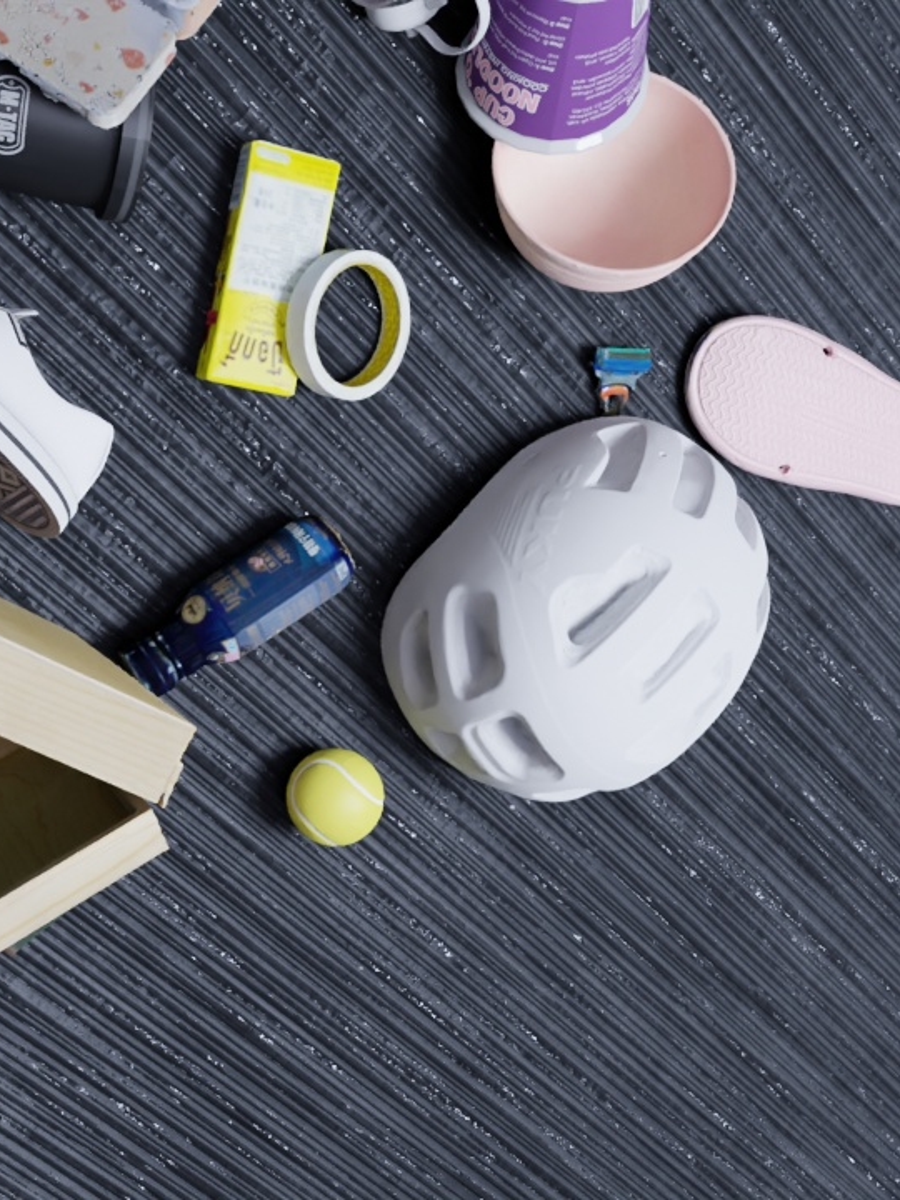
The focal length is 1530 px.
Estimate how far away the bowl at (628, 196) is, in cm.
98.7
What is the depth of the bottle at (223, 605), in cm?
98.2
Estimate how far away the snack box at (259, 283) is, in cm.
96.2
